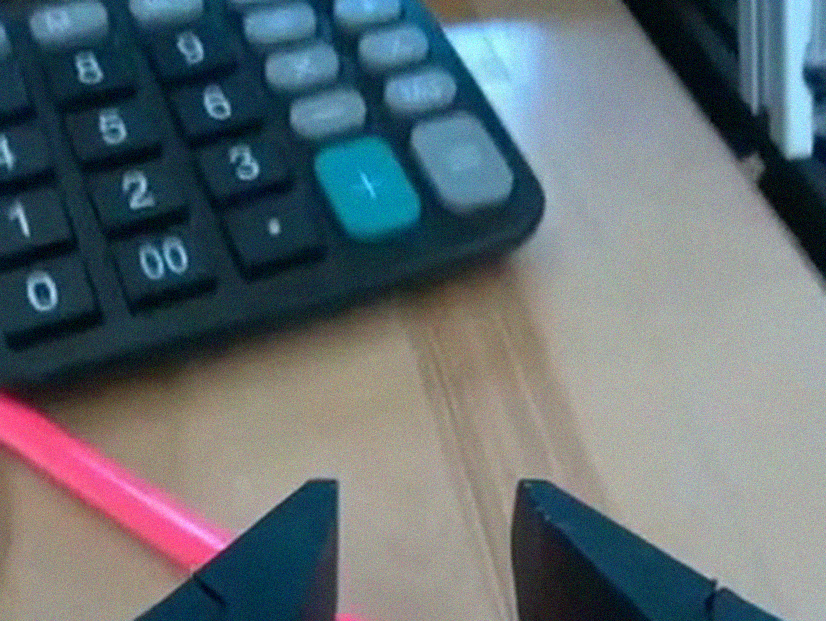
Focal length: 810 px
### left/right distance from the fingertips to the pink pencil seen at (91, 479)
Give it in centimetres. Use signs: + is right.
-5.6

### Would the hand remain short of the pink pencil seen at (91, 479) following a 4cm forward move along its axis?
no

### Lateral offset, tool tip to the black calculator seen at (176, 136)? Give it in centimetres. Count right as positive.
-4.8

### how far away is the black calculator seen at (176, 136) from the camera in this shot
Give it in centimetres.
16.6

